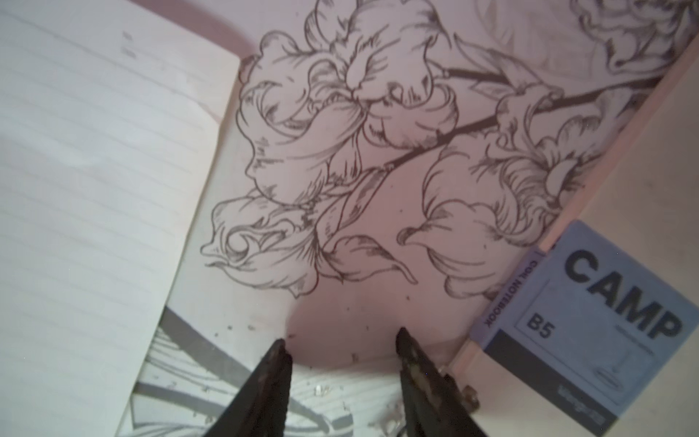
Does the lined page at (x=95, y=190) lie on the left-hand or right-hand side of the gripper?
Left
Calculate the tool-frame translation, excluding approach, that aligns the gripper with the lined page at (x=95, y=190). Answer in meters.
0.098 m to the left, then 0.053 m up
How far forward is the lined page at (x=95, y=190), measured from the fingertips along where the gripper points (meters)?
Roughly 0.026 m
